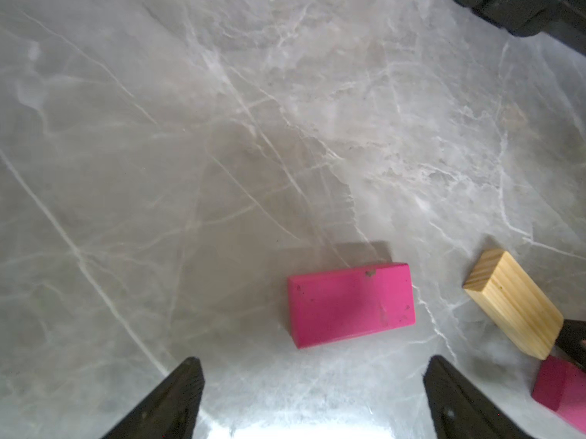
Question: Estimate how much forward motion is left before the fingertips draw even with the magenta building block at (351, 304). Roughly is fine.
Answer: I'd say 3 cm.

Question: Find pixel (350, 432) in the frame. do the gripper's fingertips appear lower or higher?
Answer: The gripper's fingertips are higher in the frame.

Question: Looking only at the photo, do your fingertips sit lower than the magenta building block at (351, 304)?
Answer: Yes.

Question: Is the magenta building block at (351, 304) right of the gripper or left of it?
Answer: Right, no doubt.

